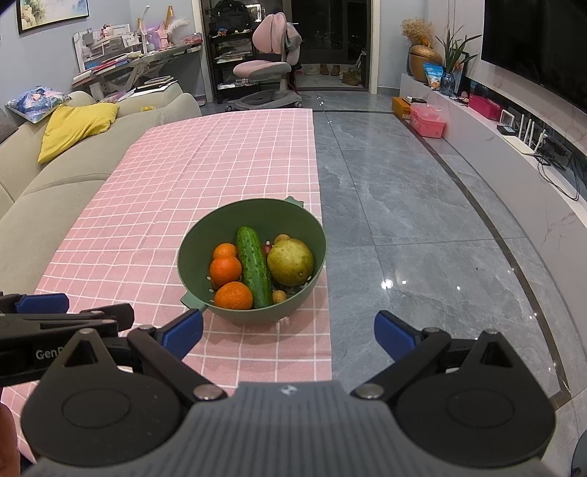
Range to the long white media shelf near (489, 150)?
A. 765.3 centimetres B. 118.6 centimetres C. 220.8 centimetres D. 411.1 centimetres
B. 118.6 centimetres
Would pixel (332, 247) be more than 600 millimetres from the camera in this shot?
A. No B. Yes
B. Yes
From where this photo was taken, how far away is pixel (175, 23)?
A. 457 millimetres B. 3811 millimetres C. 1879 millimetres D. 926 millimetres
C. 1879 millimetres
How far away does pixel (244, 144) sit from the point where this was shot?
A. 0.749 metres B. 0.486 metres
A. 0.749 metres
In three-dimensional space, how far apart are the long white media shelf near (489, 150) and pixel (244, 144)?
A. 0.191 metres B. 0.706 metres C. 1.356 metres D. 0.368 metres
C. 1.356 metres
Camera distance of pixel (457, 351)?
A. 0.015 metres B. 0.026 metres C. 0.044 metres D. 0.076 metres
D. 0.076 metres
